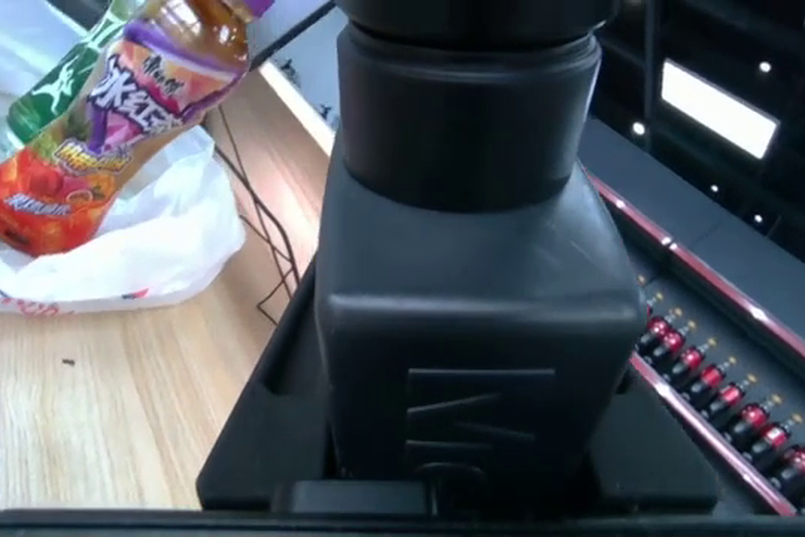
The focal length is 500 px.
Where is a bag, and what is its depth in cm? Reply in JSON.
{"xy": [163, 246], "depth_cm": 28.6}
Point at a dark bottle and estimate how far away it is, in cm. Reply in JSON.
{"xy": [752, 418], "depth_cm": 178.8}
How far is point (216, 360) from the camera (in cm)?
37.9
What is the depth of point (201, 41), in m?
0.27
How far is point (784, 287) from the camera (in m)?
2.00
